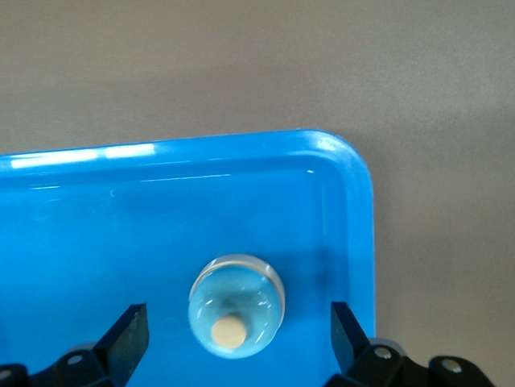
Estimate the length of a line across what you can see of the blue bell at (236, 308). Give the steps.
Actual size ≈ 6.3 cm
Edges: (236, 254), (236, 358)
Size in the image = 358 − 254 = 104 px
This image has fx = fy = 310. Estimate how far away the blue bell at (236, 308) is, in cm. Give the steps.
Distance = focal length × actual size / size in the image = 310 × 6.3 / 104 = 18.8 cm
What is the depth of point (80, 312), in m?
0.231
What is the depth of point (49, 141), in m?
0.215
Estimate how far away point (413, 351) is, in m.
0.216
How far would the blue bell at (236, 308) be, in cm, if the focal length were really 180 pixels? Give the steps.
Distance = focal length × actual size / size in the image = 180 × 6.3 / 104 = 10.9 cm
